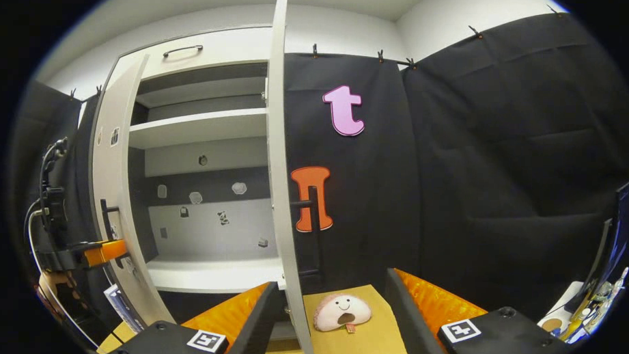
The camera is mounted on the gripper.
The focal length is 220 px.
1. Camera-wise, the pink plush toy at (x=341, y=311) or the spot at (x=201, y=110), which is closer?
the pink plush toy at (x=341, y=311)
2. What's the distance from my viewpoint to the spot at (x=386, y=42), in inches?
45.6 in
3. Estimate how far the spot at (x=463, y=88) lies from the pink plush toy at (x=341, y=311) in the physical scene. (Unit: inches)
39.8 in
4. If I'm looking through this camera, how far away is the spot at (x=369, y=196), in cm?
86.6 cm
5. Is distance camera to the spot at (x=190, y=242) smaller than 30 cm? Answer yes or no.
no
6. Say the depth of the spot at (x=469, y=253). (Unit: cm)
68.0 cm
